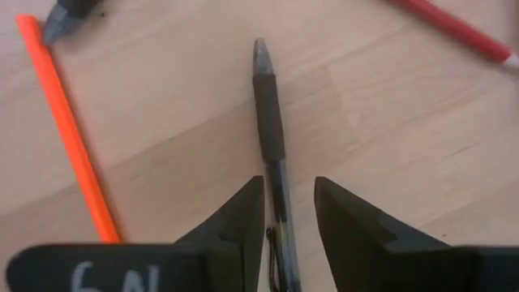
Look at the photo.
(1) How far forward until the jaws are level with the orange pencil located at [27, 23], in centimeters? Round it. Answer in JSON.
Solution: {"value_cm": 3}
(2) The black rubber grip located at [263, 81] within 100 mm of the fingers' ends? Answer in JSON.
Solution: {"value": true}
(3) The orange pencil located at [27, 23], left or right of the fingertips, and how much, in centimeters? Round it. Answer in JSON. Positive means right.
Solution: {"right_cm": -11}
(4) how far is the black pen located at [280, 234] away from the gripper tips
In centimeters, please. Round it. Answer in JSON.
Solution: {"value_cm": 3}
